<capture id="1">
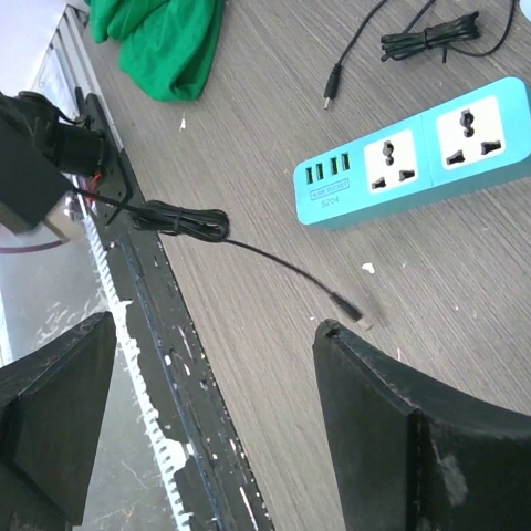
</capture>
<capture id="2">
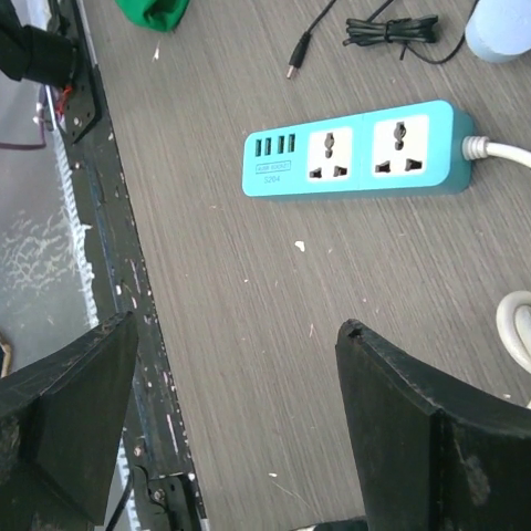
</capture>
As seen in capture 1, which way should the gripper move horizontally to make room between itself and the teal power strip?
left
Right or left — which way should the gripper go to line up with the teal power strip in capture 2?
right
